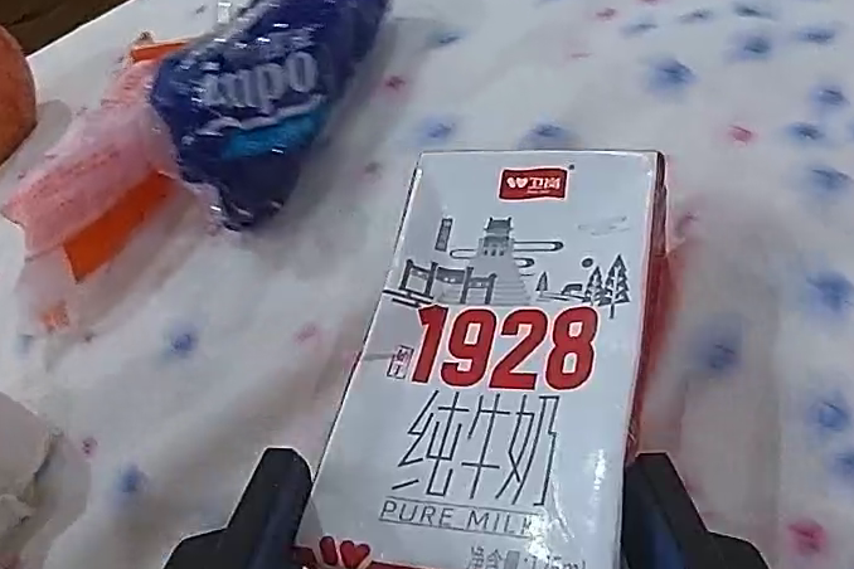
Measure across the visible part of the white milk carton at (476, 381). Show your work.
Physical size ≈ 4.6 cm
Edges: (355, 367), (636, 400)
Size in pixels = √((636 - 355)² + (400 - 367)²) = 283 px
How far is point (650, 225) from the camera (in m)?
0.129
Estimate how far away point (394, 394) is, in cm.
12.1
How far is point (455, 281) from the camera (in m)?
0.132
